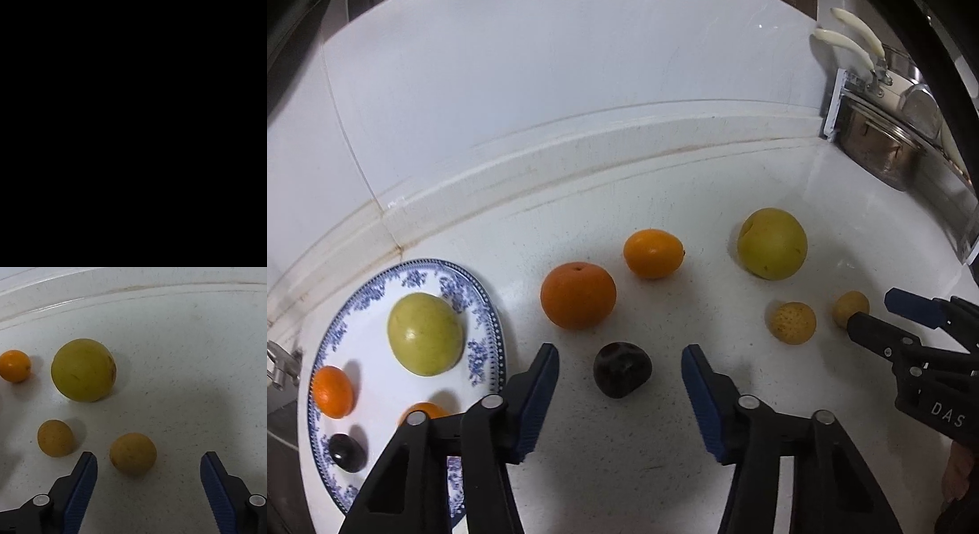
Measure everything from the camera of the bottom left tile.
Operator: How wide is the small dull-yellow fruit at pixel (132,454), for grasping purposes?
Robot: approximately 1.0 in
